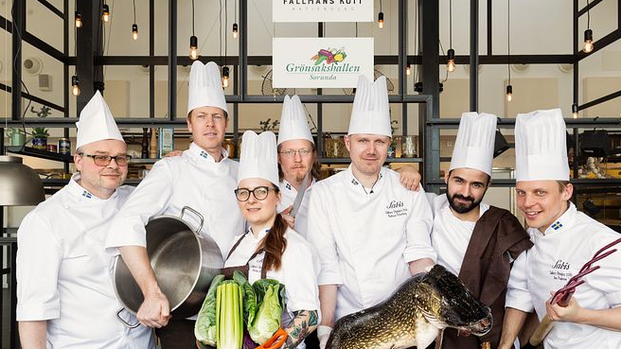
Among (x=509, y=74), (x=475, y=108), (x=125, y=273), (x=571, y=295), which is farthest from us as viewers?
(x=509, y=74)

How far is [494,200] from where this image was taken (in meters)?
9.46

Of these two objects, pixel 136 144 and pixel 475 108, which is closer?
pixel 475 108

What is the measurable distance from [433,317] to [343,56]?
153cm

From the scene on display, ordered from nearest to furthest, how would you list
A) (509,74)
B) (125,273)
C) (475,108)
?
(125,273) < (475,108) < (509,74)

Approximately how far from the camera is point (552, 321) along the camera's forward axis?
1732mm

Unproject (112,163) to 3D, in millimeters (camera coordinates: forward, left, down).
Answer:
(1911, 709, -41)

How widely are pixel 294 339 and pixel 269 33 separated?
25.0ft

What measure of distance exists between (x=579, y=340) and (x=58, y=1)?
914cm

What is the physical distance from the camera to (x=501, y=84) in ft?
28.2

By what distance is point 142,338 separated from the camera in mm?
1936

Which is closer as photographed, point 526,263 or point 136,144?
point 526,263

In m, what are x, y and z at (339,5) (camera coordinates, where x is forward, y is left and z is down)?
(2.65, -0.14, -0.84)

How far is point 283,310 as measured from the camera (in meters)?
1.65

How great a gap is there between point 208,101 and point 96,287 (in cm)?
83

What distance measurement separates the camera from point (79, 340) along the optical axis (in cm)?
180

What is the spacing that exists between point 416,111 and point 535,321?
625 centimetres

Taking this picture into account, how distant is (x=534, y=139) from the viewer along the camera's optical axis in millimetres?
1798

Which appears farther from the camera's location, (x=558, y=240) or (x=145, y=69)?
(x=145, y=69)

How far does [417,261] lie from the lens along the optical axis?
6.46ft

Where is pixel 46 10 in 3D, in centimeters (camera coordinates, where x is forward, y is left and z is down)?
(836, 412, -256)

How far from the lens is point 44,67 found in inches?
333

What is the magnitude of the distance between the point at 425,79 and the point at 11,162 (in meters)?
2.25
